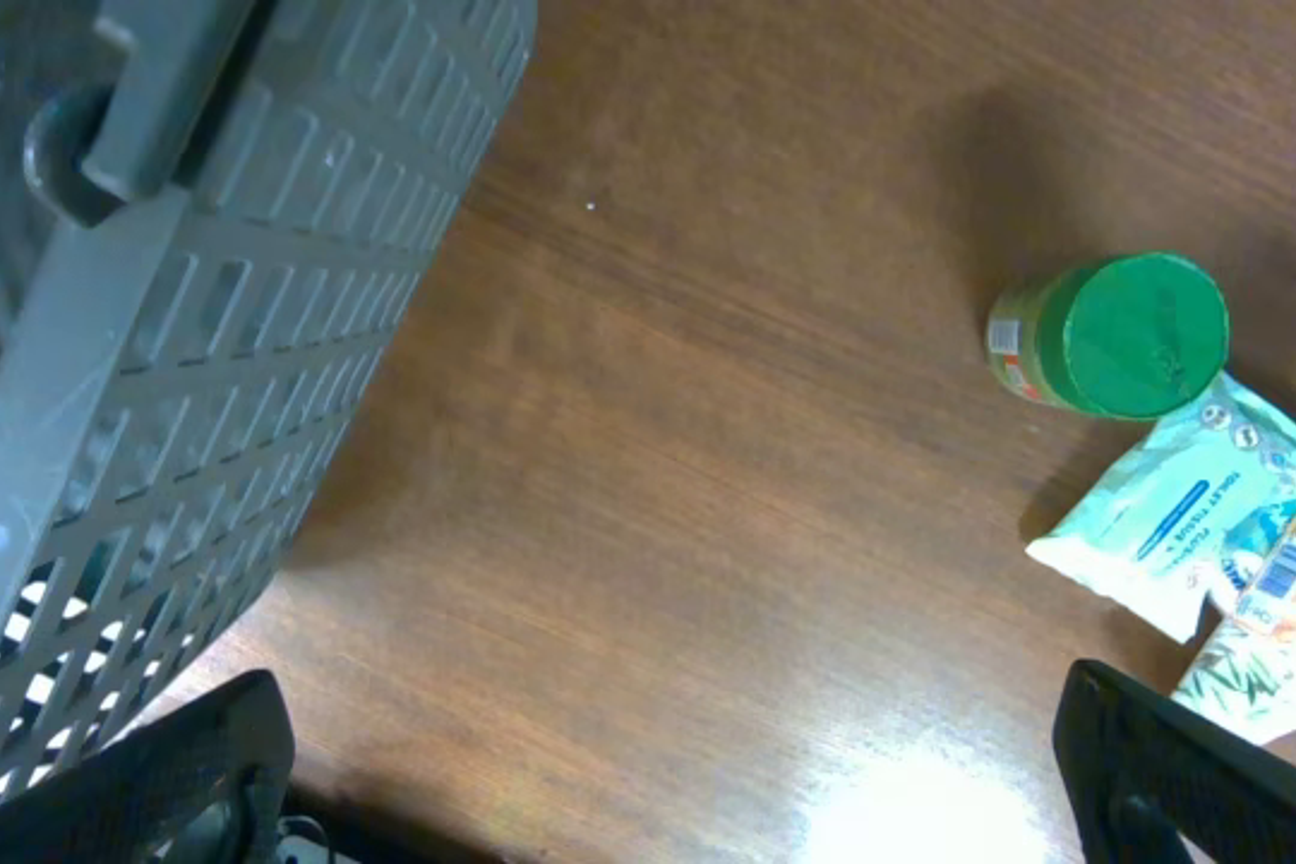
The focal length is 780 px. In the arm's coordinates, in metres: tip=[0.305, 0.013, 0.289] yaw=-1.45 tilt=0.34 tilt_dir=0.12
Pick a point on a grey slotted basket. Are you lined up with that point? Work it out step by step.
Grey slotted basket: pixel (214, 308)
Where the gripper would land: (677, 434)
Offset right in the picture: about -0.105 m
Offset up in the picture: about 0.052 m
Picture right, in the arm's axes = (cos(yaw), sin(yaw)) = (cos(-1.45), sin(-1.45)) = (0.121, -0.993)
Picture up, in the arm's axes = (-sin(yaw), cos(yaw)) = (0.993, 0.121)
Move = offset right * picture right + offset up * picture up = -0.105 * (0.121, -0.993) + 0.052 * (0.993, 0.121) = (0.039, 0.111) m
New position = tip + move = (0.305, 0.013) + (0.039, 0.111) = (0.344, 0.124) m
Distance to move = sqrt(0.039^2 + 0.111^2) = 0.118 m
Lined up (within 0.02 m)? 0.118 >= 0.02, so no
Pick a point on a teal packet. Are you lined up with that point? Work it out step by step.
Teal packet: pixel (1222, 464)
Where the gripper would land: (677, 434)
Offset right in the picture: about 0.245 m
Offset up in the picture: about -0.005 m
Picture right, in the arm's axes = (cos(yaw), sin(yaw)) = (cos(-1.45), sin(-1.45)) = (0.121, -0.993)
Picture up, in the arm's axes = (-sin(yaw), cos(yaw)) = (0.993, 0.121)
Move = offset right * picture right + offset up * picture up = 0.245 * (0.121, -0.993) + (-0.005) * (0.993, 0.121) = (0.025, -0.244) m
New position = tip + move = (0.305, 0.013) + (0.025, -0.244) = (0.330, -0.231) m
Distance to move = sqrt(0.025^2 + (-0.244)^2) = 0.245 m
Lined up (within 0.02 m)? 0.245 >= 0.02, so no
